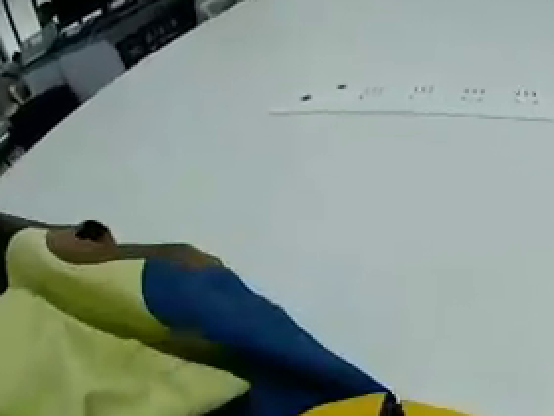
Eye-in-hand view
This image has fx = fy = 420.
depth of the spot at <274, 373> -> 14.1 cm.
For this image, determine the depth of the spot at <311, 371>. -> 12.9 cm.
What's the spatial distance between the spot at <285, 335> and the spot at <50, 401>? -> 10.6 cm.
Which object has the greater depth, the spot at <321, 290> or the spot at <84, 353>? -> The spot at <321, 290>.
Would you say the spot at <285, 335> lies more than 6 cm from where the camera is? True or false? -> True.
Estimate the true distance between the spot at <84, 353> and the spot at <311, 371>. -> 10.0 cm.
